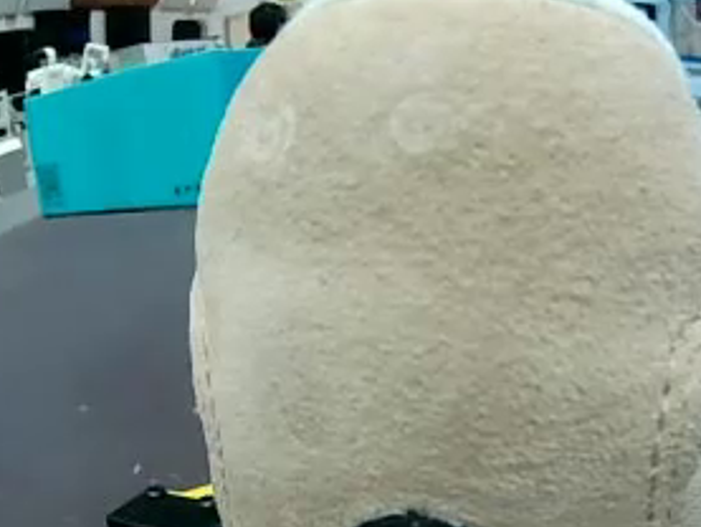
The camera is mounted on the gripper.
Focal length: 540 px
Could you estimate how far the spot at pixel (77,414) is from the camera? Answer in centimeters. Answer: Looks like 20.1 cm.
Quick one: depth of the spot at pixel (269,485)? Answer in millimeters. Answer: Its depth is about 55 mm.
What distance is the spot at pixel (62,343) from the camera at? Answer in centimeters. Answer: 26.5 cm, roughly.
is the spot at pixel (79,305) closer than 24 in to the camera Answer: yes
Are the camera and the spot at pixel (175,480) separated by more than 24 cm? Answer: no
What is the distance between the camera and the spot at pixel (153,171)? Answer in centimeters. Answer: Around 50.0 cm.
